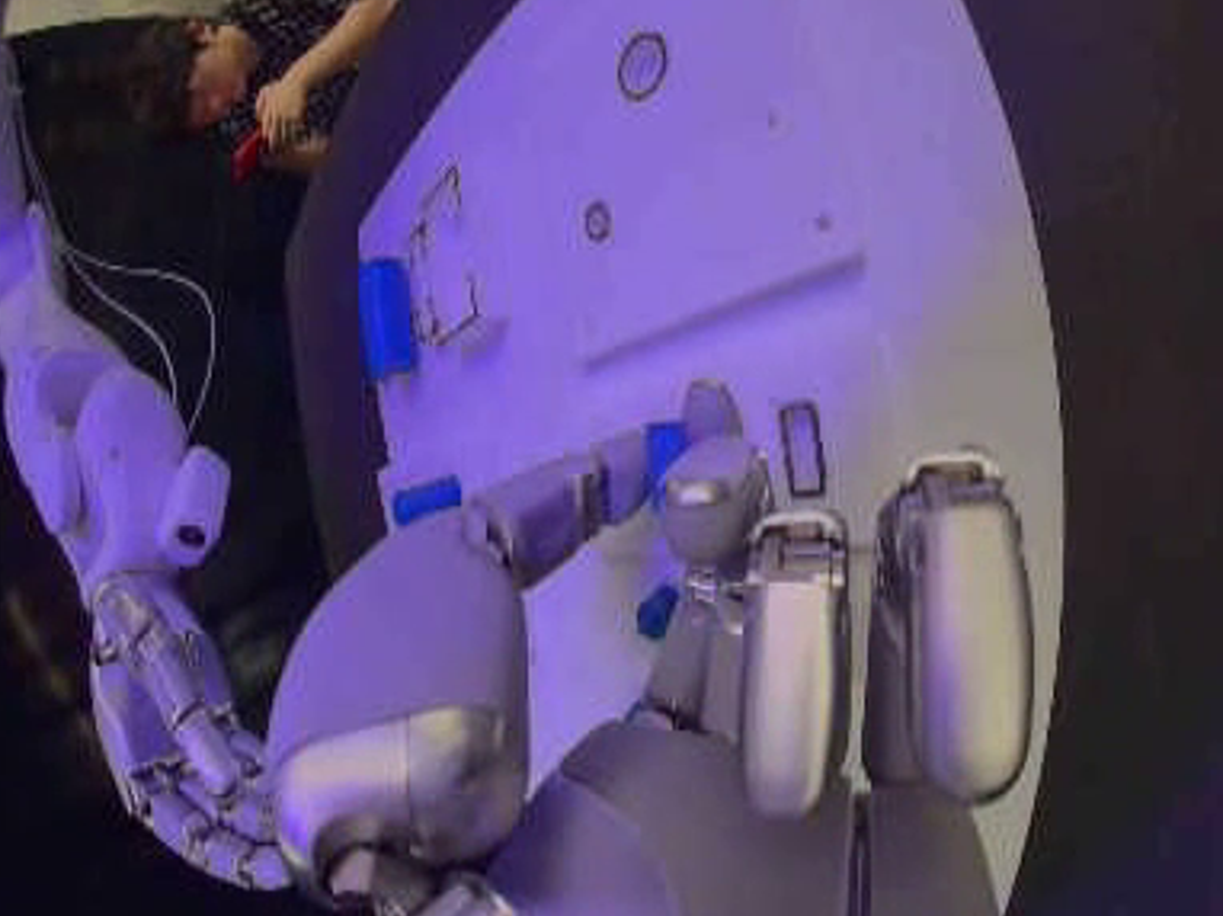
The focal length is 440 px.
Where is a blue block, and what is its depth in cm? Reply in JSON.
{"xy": [382, 283], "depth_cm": 24.0}
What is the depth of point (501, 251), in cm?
19.7
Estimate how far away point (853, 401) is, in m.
0.11
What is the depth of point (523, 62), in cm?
17.7
